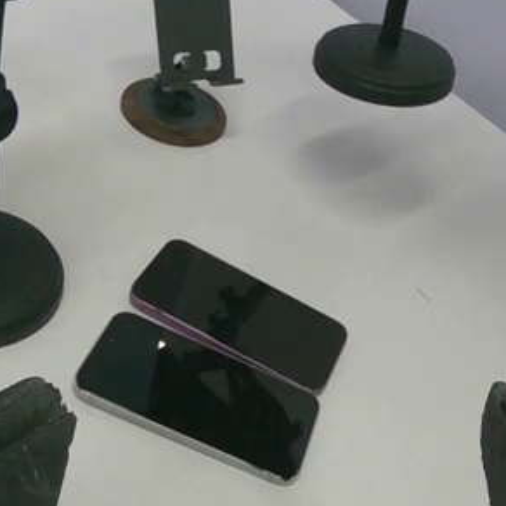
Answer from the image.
Operator: What would the phone seen at (163, 382) measure tip to tip? Tell me briefly.
Robot: 14.4 cm.
